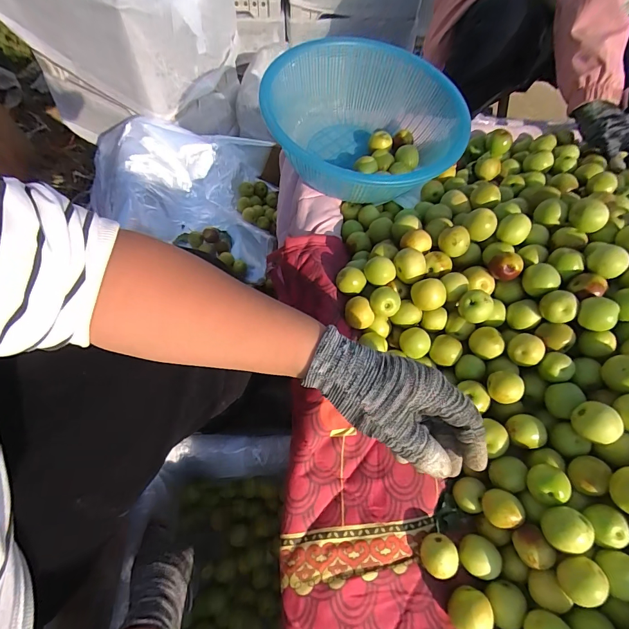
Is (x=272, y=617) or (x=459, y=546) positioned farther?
(x=272, y=617)

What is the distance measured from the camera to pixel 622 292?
1.137ft

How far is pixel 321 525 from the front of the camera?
0.327 metres

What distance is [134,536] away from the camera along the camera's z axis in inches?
17.17

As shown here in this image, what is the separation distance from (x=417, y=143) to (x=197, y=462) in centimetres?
58.0

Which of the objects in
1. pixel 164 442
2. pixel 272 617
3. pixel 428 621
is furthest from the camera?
pixel 272 617

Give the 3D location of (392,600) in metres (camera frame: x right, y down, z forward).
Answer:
(0.066, 0.240, 0.302)

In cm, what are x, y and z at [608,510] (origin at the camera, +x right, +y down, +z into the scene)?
(23.6, 15.8, 28.9)

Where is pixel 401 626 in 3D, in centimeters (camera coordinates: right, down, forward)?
(7.1, 25.5, 29.4)

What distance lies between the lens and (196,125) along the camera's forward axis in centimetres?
93.6

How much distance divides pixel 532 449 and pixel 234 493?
1.479 feet

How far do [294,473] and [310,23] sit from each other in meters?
1.310

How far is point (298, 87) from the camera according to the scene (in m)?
0.502

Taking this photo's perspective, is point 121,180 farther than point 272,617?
Yes

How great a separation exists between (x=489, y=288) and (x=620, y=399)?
0.151 m

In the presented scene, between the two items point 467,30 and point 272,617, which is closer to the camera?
point 272,617

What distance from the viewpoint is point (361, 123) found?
57.3 cm

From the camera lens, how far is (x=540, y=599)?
0.289m

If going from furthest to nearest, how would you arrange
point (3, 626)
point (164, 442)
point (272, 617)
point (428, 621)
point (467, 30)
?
1. point (467, 30)
2. point (272, 617)
3. point (164, 442)
4. point (428, 621)
5. point (3, 626)

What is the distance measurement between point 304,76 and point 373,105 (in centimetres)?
12.9

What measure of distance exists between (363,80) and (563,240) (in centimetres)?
36.3

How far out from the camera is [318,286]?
42.0 centimetres

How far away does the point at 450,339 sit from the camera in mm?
385
